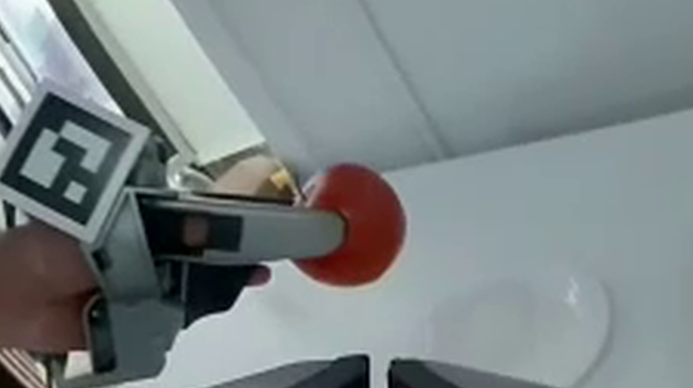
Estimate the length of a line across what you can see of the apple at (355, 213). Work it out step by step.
Actual size: about 7.4 cm
Endpoints: (346, 284), (362, 168)
Size in pixels = sqrt((362 - 346)^2 + (284 - 168)^2) = 117 px
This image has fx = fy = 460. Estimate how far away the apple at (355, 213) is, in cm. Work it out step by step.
Depth = focal length * actual size / size in pixels = 460 * 7.4 / 117 = 29.1 cm
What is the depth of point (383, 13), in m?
0.702
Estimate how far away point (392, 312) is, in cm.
46.2
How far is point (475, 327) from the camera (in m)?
0.382
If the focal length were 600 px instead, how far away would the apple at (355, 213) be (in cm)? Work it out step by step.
Depth = focal length * actual size / size in pixels = 600 * 7.4 / 117 = 37.9 cm
